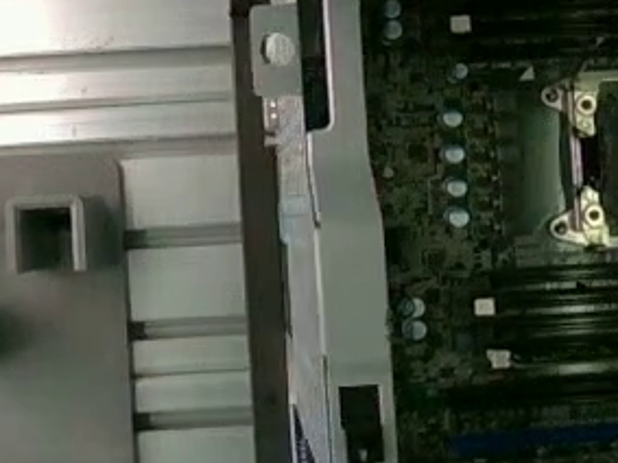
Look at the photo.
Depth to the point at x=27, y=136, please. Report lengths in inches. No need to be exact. 15 inches
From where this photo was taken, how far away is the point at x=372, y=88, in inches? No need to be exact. 14 inches
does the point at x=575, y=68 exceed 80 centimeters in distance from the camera no
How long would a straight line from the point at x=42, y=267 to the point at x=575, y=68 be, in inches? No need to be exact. 9 inches
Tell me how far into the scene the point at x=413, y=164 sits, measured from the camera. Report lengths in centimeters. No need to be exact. 37 centimeters
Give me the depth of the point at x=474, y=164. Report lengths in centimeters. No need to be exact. 37 centimeters
